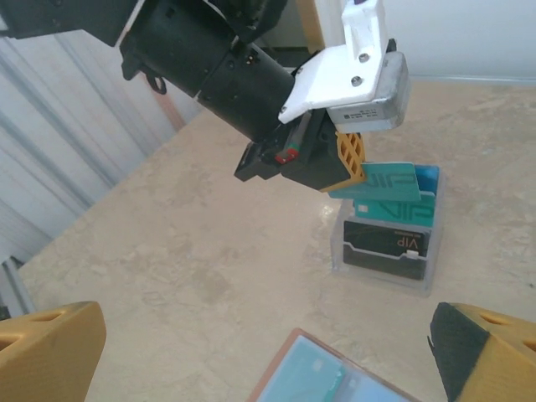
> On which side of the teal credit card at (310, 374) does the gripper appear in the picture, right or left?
Left
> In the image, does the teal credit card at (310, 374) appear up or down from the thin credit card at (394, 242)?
Down
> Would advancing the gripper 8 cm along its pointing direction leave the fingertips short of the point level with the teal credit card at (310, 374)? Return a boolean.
True
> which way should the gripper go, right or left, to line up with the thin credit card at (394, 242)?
Right
